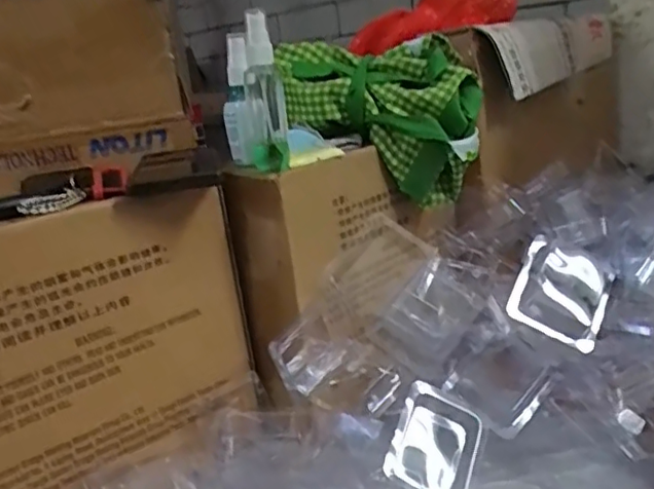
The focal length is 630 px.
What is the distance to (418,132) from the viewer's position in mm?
626

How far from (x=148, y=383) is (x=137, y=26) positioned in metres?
0.37

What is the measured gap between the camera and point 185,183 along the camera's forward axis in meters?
0.52

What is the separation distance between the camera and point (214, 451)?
509 mm

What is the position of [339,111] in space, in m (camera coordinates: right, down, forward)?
(0.013, -0.138, 0.654)

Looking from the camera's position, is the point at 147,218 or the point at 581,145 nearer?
the point at 147,218

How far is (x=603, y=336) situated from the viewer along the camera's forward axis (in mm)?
568

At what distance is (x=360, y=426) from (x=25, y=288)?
28.4 centimetres

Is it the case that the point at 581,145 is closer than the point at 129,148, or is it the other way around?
the point at 129,148

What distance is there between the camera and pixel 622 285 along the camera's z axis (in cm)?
56.7

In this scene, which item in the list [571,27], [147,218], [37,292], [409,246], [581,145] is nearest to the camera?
[37,292]

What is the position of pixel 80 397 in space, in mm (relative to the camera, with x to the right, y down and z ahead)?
(-202, 125, 518)

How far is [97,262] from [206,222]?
0.10 m

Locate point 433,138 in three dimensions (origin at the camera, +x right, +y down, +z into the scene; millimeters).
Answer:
(106, -106, 629)

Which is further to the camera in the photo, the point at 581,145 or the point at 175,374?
the point at 581,145

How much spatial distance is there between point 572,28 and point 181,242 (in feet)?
1.79

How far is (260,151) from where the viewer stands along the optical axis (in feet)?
1.89

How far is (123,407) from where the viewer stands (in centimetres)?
54.1

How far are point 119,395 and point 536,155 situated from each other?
582 mm

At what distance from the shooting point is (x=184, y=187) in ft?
1.74

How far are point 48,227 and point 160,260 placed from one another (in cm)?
10.1

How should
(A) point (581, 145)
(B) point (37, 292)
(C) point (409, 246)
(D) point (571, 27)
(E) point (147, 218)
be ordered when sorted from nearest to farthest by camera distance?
(B) point (37, 292) → (E) point (147, 218) → (C) point (409, 246) → (D) point (571, 27) → (A) point (581, 145)

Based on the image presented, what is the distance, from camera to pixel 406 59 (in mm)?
642
